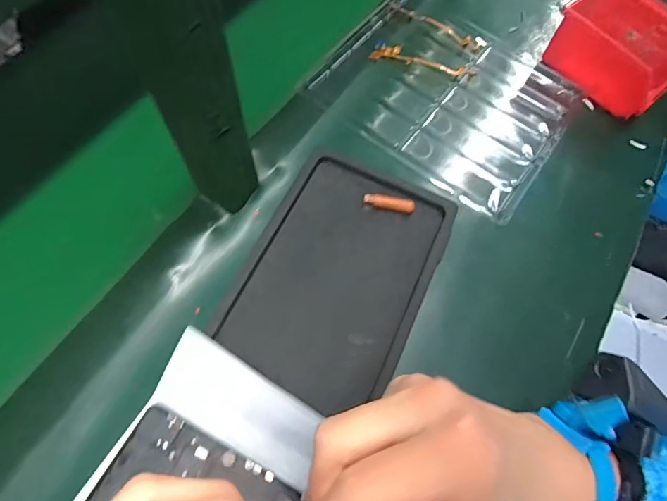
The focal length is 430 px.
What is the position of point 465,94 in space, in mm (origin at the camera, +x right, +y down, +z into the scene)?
(157, -185, 503)

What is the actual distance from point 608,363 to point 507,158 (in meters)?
0.274

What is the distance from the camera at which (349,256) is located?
40.2cm

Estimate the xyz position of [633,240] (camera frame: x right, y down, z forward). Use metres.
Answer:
(0.310, -0.010, 0.437)

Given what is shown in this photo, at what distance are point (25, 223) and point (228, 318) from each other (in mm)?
225

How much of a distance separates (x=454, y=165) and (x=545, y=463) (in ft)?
1.045

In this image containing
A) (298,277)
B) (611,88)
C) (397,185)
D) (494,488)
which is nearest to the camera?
(494,488)

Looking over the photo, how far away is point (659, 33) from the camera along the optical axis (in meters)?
0.492

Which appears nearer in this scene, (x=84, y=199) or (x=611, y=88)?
(x=84, y=199)

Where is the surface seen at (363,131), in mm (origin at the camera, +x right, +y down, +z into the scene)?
(33, -130, 466)

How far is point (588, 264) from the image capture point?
424 millimetres

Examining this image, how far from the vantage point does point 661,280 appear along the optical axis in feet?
2.120

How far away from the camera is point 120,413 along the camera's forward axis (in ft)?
1.114

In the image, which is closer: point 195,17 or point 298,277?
point 195,17

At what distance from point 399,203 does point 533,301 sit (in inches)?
6.21

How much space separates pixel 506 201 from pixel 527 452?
0.296 meters

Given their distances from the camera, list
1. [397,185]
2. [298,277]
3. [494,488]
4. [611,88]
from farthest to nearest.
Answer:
[611,88] → [397,185] → [298,277] → [494,488]

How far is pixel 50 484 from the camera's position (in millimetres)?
325

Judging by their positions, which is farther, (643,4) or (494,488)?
(643,4)

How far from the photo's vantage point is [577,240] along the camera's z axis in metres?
0.435

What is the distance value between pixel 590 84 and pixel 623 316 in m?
0.422

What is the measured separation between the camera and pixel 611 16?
0.524 meters

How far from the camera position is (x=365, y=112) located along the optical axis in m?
0.479
